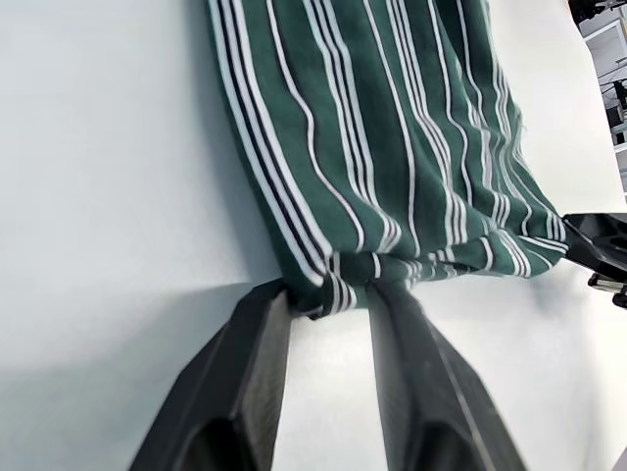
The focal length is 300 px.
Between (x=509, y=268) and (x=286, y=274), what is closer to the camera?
(x=286, y=274)

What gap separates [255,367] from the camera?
0.060 meters

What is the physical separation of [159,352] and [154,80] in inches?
3.11

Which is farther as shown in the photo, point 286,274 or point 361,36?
point 361,36

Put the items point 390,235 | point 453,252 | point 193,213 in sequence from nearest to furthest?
point 193,213, point 390,235, point 453,252

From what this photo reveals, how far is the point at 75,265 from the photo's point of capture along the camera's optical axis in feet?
0.236

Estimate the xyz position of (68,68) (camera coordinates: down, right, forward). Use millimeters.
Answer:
(-49, -66, 77)

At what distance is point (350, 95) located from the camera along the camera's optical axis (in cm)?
12.5

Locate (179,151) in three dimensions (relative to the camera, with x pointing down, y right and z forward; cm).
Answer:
(-3.2, -4.3, 9.0)

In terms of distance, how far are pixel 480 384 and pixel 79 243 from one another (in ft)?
0.317

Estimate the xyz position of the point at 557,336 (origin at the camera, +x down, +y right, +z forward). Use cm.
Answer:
(6.9, 20.3, 25.3)

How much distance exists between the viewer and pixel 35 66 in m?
0.072

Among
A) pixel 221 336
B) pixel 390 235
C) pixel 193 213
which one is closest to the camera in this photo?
pixel 221 336

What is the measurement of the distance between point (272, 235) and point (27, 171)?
61 mm

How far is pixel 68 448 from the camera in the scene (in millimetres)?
66

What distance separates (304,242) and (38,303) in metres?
0.066

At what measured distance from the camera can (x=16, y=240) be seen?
0.066 m

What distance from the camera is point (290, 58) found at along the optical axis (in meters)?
0.109

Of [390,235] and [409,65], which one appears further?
[409,65]

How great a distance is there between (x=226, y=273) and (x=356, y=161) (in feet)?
0.225

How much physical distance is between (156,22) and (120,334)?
3.68 inches

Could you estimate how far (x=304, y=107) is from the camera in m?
0.108

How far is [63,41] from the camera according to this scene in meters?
0.076
